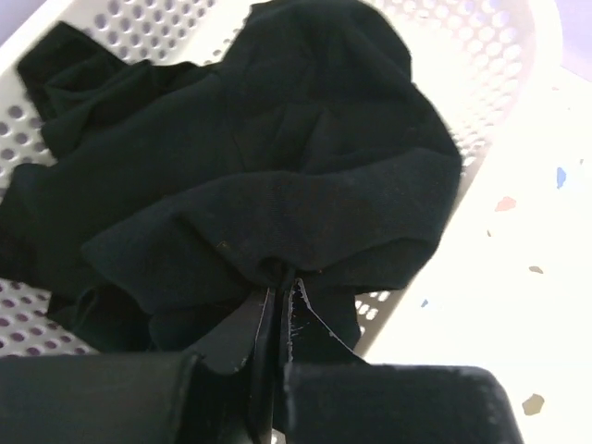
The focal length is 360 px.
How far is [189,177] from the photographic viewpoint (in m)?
0.197

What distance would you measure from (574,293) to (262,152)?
253 millimetres

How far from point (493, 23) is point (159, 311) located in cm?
25.4

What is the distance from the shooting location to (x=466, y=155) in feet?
0.700

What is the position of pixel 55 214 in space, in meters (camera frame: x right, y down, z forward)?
(-0.130, -0.006, 0.188)

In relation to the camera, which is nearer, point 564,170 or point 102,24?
point 102,24

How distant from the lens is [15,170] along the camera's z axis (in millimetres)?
199

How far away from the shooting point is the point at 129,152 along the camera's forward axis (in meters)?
0.193

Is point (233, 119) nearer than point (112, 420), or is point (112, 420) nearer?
point (112, 420)

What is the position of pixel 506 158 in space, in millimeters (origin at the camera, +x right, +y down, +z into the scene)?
(108, -35, 189)

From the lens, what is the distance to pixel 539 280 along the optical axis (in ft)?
0.874

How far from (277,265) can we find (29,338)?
0.165 m

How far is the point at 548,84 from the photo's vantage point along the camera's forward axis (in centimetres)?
19.6

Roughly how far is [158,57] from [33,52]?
0.086m

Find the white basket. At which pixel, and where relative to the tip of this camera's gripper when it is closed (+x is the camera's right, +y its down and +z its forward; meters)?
[481, 65], offset (0.128, -0.131, 0.091)

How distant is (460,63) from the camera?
255mm

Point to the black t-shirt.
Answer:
(278, 166)

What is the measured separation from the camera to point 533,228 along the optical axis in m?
0.273

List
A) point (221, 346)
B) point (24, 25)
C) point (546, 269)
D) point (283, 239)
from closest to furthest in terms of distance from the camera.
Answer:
1. point (221, 346)
2. point (283, 239)
3. point (24, 25)
4. point (546, 269)
